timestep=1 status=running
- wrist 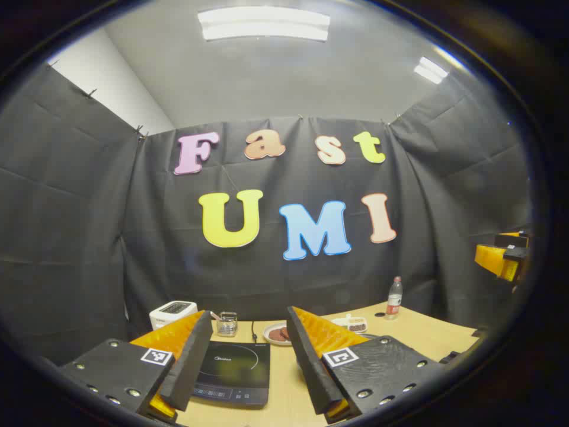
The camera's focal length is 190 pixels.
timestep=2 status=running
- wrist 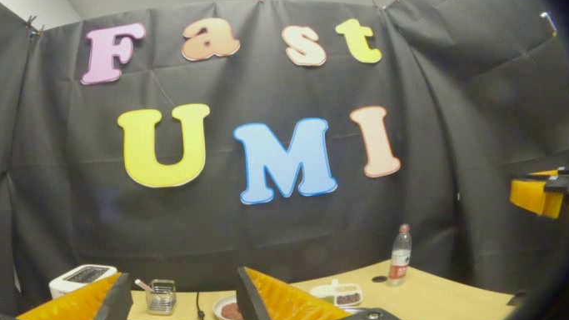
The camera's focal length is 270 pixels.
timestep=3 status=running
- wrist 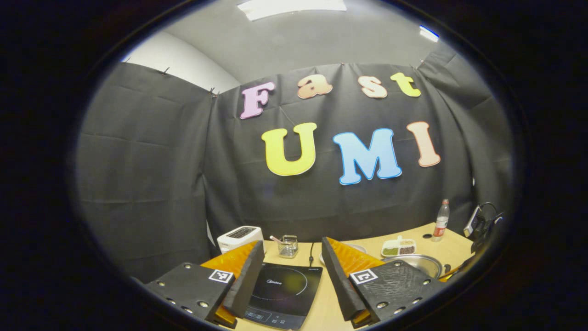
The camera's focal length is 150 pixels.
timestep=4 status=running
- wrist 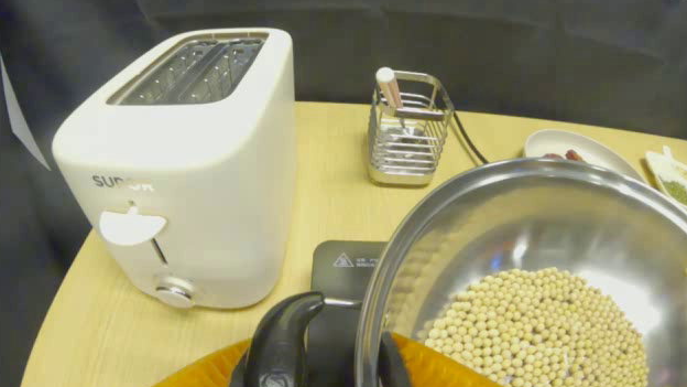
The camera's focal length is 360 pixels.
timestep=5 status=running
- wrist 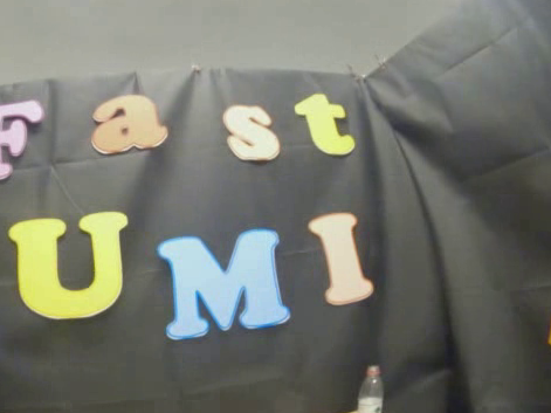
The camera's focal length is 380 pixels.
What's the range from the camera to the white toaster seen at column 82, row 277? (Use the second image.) about 50.1 cm
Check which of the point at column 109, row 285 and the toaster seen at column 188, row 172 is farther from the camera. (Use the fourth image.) the point at column 109, row 285
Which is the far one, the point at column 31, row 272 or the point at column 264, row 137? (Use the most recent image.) the point at column 264, row 137
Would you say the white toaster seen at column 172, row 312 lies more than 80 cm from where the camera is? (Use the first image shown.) no
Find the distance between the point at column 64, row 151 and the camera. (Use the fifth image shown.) about 105.4 cm
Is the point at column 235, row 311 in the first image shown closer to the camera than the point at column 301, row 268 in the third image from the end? no
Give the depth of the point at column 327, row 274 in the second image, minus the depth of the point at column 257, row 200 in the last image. -24.4 cm
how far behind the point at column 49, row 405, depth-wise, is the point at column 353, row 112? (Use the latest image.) about 86.2 cm
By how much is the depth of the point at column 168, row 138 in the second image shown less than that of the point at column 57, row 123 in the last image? 18.9 cm
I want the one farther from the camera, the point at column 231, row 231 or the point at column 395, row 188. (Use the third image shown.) the point at column 395, row 188
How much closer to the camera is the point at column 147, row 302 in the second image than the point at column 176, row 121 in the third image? 15.7 cm
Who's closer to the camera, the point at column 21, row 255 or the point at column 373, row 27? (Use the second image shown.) the point at column 21, row 255
